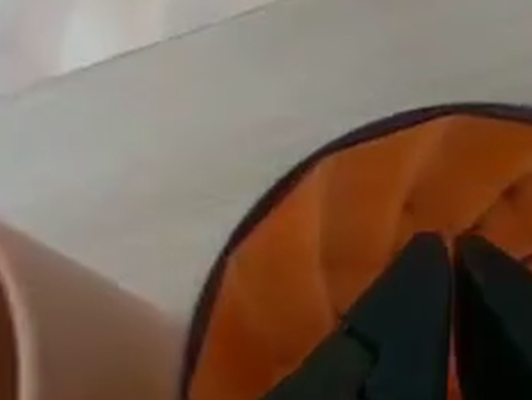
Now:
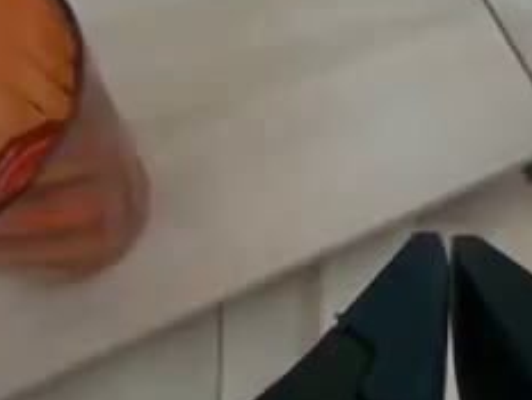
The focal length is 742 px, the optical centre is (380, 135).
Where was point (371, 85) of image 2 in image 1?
out of view
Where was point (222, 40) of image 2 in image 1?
out of view
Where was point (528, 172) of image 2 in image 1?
out of view
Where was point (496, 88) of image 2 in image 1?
out of view
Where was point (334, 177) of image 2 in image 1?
out of view
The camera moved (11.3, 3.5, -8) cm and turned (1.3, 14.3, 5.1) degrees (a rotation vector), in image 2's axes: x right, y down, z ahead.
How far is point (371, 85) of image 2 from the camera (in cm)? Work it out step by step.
In image 1: out of view, so can't triangulate
Depth by eye ~ 31.7 cm
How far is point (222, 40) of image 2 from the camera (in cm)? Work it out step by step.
In image 1: out of view, so can't triangulate
Depth by eye ~ 32.4 cm
